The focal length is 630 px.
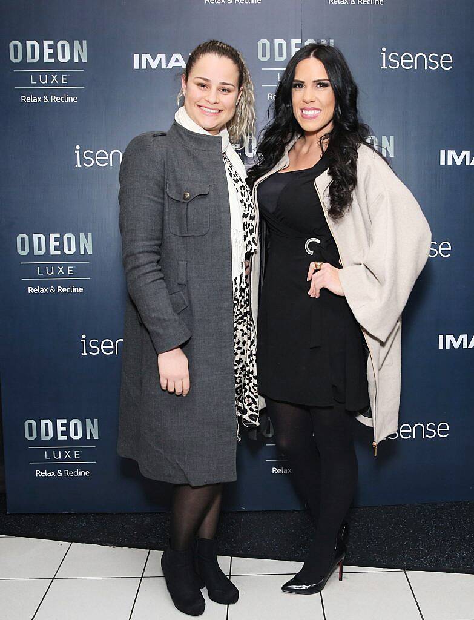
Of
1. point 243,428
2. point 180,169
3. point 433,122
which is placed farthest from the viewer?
point 433,122

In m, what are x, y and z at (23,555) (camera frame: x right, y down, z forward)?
(-0.77, 0.88, 2.28)

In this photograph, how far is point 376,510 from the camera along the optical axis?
2.59 m

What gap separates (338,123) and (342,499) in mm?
1146

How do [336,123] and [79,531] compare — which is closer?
[336,123]

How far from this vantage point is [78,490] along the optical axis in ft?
8.48

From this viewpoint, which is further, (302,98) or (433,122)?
(433,122)

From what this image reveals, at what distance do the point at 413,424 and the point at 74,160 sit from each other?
1699mm

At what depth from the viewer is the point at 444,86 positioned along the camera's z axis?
94.7 inches

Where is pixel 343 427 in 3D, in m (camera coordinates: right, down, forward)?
(0.33, 0.36, 1.97)

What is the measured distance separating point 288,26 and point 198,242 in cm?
109

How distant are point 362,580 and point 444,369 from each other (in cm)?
91

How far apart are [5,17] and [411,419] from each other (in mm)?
2193

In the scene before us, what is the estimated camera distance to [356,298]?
184 cm

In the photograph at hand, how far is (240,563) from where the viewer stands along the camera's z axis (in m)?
2.21

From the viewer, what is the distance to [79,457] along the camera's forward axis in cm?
257

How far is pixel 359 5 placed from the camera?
7.69ft

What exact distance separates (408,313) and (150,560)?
1.34 metres

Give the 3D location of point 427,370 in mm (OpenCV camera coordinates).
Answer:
(766, 245, 2559)

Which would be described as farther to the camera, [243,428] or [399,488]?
[399,488]

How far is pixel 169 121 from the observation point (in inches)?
94.2

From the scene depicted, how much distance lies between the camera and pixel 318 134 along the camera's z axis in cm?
194

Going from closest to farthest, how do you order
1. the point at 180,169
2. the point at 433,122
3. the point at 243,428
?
the point at 180,169
the point at 243,428
the point at 433,122
